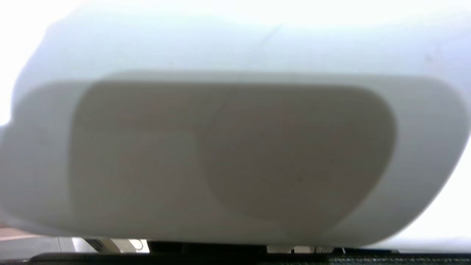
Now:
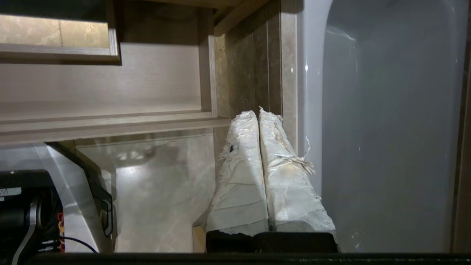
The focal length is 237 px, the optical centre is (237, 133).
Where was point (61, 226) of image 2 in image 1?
out of view
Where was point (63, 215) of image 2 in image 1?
out of view
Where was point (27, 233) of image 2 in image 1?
out of view
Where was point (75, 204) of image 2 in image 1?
out of view
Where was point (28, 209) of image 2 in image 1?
out of view
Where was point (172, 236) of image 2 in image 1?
out of view
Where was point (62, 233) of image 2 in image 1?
out of view
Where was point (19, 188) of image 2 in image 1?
out of view
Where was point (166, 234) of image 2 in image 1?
out of view
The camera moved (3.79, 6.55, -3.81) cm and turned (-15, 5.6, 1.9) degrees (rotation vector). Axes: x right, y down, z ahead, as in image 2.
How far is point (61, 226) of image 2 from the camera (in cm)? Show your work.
In image 1: out of view, so can't triangulate
Depth by eye ~ 68.3 cm
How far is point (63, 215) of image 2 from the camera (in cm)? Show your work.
In image 1: out of view, so can't triangulate
Depth by eye ~ 67.5 cm
